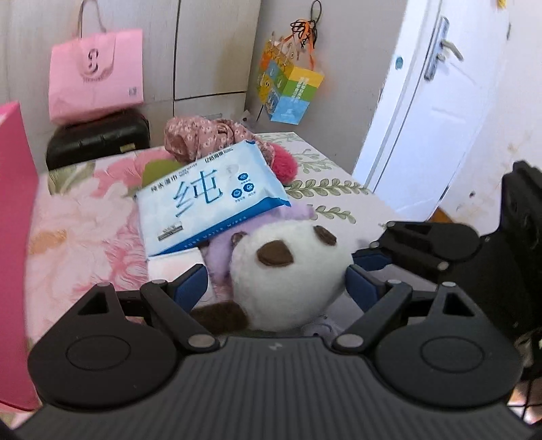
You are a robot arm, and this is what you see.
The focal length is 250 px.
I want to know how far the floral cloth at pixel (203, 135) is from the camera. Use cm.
Roughly 22.2 cm
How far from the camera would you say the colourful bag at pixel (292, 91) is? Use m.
Roughly 0.668 m
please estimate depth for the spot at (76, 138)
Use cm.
Roughly 53.1 cm
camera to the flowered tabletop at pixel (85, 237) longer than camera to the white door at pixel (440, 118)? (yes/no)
No
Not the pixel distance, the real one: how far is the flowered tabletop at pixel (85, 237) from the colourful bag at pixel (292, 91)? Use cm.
Roughly 64.7 cm
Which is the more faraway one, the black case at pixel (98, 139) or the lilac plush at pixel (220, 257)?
The black case
